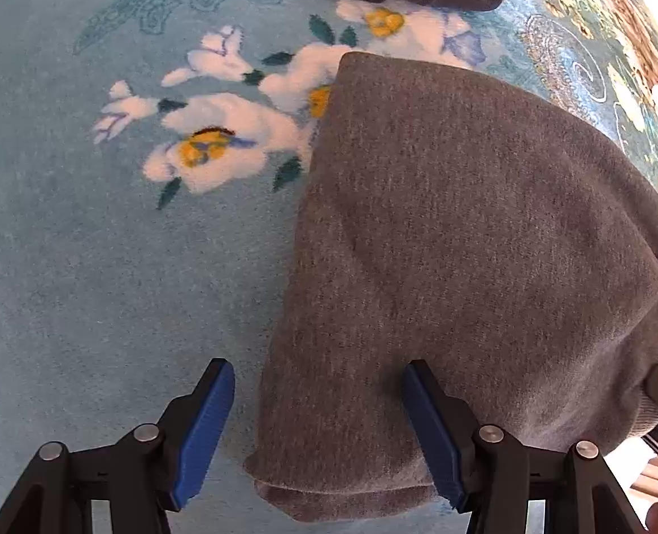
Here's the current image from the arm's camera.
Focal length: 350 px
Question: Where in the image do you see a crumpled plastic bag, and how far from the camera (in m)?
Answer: I don't see the crumpled plastic bag anywhere in the frame.

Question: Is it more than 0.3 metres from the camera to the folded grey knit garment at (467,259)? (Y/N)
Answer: N.

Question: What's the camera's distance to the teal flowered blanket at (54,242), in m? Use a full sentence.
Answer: The picture puts the teal flowered blanket at (54,242) at a depth of 0.122 metres.

